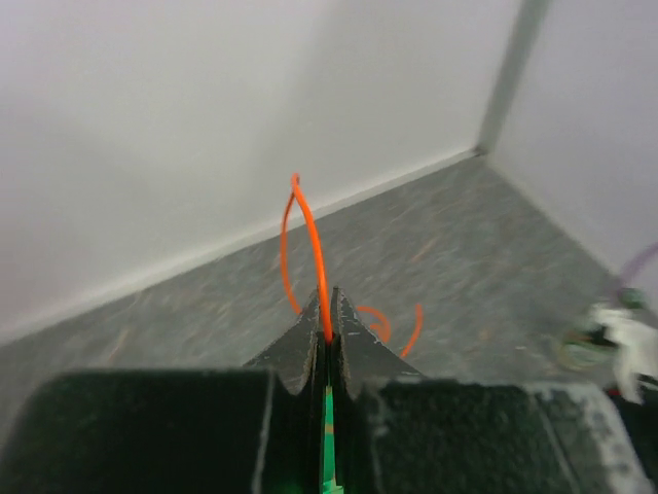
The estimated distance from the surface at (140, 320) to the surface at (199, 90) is 0.370m.
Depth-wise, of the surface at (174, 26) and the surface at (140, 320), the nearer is the surface at (174, 26).
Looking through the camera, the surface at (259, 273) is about 0.696m away.
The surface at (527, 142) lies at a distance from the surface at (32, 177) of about 0.825m.
